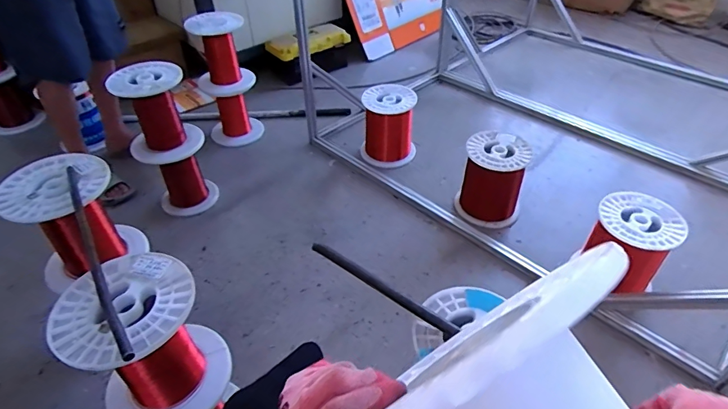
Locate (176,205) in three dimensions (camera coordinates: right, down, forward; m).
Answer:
(-0.618, 0.003, 1.446)

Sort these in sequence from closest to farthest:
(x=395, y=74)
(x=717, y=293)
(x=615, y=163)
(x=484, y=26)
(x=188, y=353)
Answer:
(x=188, y=353) < (x=717, y=293) < (x=615, y=163) < (x=395, y=74) < (x=484, y=26)

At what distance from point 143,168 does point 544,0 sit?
2231 millimetres

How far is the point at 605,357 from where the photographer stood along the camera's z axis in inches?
39.51

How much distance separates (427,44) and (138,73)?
1438 millimetres

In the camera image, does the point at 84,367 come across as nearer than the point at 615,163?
Yes

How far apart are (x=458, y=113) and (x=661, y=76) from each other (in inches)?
38.23

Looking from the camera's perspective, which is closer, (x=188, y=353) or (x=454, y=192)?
(x=188, y=353)

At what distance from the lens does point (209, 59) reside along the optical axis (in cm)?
160.6

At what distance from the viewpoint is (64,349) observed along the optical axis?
60.7 cm

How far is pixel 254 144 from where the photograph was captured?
1.755 metres

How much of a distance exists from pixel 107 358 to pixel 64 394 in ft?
1.894

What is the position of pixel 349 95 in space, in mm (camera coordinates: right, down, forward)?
(-66, -502, 2008)

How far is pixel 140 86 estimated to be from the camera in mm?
1239

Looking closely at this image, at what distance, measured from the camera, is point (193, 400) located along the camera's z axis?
75.7cm

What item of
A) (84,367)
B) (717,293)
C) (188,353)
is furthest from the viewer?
(717,293)

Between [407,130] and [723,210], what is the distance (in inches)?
41.78

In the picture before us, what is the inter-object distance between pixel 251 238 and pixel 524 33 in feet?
6.679

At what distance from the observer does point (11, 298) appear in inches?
50.64

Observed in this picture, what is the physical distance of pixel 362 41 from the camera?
2.220 meters

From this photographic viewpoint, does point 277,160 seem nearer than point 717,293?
No

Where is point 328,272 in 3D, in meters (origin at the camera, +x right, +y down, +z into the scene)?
(-0.104, 0.203, 1.297)

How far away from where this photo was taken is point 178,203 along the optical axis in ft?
4.742
